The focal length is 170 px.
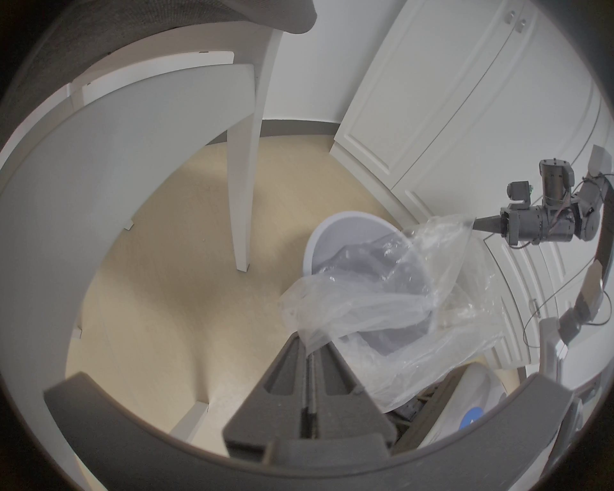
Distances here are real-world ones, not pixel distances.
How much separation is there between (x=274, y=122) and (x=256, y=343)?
907 millimetres

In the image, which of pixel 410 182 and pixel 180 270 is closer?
pixel 180 270

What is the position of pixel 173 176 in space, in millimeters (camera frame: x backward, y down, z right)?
(-450, -244, -468)

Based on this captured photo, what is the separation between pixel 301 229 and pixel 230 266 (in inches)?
9.40

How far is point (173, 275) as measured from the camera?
0.32 meters

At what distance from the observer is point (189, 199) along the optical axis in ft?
1.42

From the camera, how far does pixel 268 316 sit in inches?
14.10

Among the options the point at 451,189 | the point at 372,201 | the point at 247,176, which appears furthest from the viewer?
the point at 372,201

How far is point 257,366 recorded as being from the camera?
296 millimetres

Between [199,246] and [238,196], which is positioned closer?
[238,196]

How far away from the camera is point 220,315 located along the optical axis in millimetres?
324

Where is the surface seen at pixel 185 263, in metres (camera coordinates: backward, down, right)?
(-0.349, 0.043, -0.299)

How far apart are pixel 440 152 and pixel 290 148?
2.162 ft

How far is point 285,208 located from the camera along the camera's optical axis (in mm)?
536

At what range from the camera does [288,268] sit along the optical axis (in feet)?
1.43

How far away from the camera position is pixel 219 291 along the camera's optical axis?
0.35 meters

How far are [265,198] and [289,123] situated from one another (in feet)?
1.74

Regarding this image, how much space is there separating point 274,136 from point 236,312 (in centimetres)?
83.9

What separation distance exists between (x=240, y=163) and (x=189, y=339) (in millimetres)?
356

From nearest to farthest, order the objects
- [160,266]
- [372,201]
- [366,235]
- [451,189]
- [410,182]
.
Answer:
[366,235] < [160,266] < [451,189] < [410,182] < [372,201]

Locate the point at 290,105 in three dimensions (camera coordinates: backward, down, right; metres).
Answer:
(-0.648, -0.684, -0.081)

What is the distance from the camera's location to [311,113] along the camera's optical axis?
757 mm

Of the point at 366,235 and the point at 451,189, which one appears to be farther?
the point at 451,189
